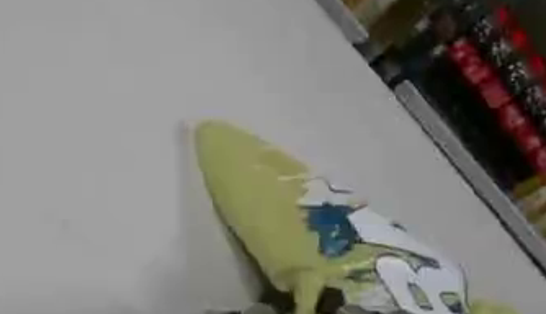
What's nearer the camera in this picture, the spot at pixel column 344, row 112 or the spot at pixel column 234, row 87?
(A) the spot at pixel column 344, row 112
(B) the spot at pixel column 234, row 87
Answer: (B)
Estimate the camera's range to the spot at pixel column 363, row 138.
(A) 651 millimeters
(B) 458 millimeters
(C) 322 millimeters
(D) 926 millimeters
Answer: (B)
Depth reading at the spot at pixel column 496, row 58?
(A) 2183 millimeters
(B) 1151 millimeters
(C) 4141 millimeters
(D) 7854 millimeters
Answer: (B)
